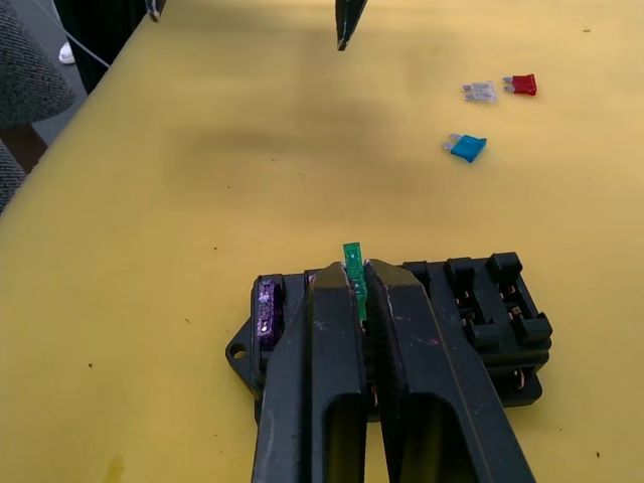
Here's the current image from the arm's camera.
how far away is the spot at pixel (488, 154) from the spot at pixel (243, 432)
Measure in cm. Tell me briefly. Straight line: 18.9 centimetres.
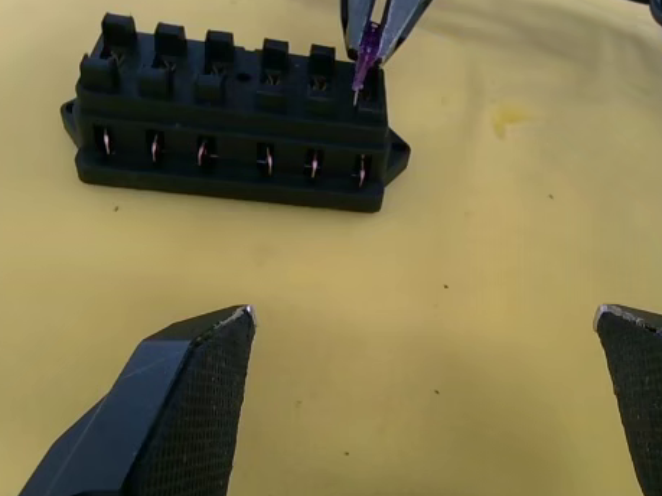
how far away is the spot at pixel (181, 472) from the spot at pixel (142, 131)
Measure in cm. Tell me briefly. Straight line: 11.5 centimetres.
